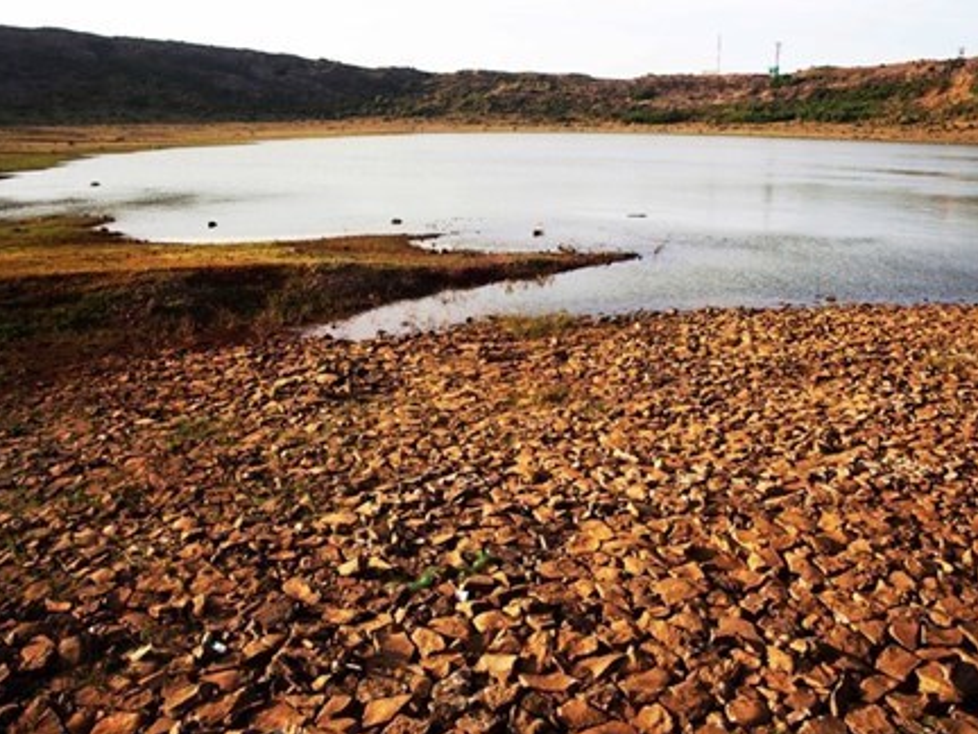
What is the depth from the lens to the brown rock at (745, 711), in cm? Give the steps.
Opposite edges: (725, 712), (770, 712)
True size parallel to the image plane ≈ 35.1 cm
Size in pixels = 770 - 725 = 45 px
Focal length ≈ 780 px
Distance from the camera = focal length × true size / size in pixels = 780 × 35.1 / 45 = 608.4 cm
